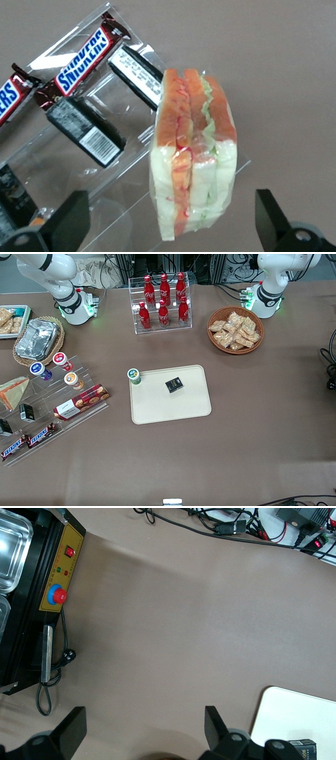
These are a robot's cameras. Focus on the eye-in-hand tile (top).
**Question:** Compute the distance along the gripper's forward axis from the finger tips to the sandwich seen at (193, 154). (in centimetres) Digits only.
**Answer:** 1.1

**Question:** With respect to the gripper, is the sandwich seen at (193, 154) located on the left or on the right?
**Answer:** right

